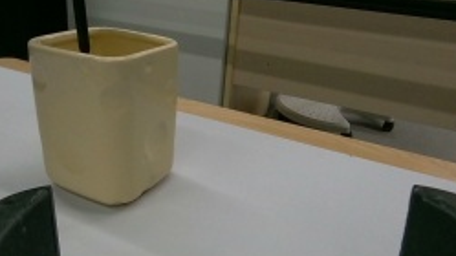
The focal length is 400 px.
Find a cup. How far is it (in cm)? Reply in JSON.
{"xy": [103, 110], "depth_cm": 24.5}
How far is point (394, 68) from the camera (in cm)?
127.1
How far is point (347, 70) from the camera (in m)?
1.343
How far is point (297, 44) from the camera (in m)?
1.383
